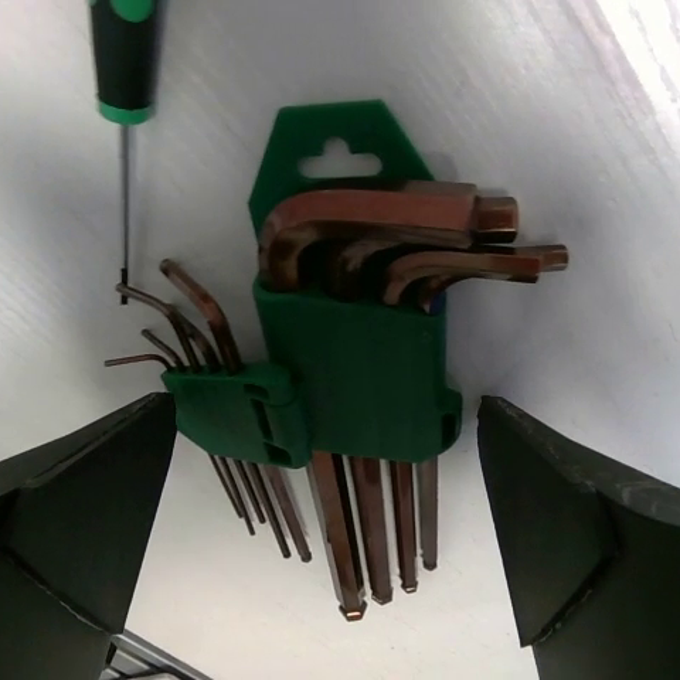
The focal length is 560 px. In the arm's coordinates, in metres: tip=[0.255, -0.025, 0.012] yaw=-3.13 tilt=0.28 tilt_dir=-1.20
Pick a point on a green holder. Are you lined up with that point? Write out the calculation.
Green holder: at (364, 361)
Spot straight below the gripper: (323, 407)
Error right in the picture ≈ 0.011 m
Error up in the picture ≈ 0.024 m
Picture right, in the arm's axes = (cos(yaw), sin(yaw)) = (cos(-3.13), sin(-3.13)) = (-1.000, -0.012)
Picture up, in the arm's axes = (-sin(yaw), cos(yaw)) = (0.012, -1.000)
Move = error right × picture right + error up × picture up = 0.011 × (-1.000, -0.012) + 0.024 × (0.012, -1.000) = (-0.011, -0.024) m
Target = tip + move = (0.255, -0.025) + (-0.011, -0.024) = (0.244, -0.049) m
Length of the move = √((-0.011)² + (-0.024)²) = 0.026 m
Lined up (within 0.02 m)? 0.026 ≥ 0.02, so no
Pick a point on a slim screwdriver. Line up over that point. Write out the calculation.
Slim screwdriver: at (125, 24)
Spot straight below the gripper: (323, 407)
Error right in the picture ≈ -0.031 m
Error up in the picture ≈ 0.090 m
Picture right, in the arm's axes = (cos(yaw), sin(yaw)) = (cos(-3.13), sin(-3.13)) = (-1.000, -0.012)
Picture up, in the arm's axes = (-sin(yaw), cos(yaw)) = (0.012, -1.000)
Move = error right × picture right + error up × picture up = -0.031 × (-1.000, -0.012) + 0.090 × (0.012, -1.000) = (0.032, -0.090) m
Target = tip + move = (0.255, -0.025) + (0.032, -0.090) = (0.287, -0.115) m
Length of the move = √(0.032² + (-0.090)²) = 0.096 m
Lined up to begin with (within 0.02 m)? 0.096 ≥ 0.02, so no
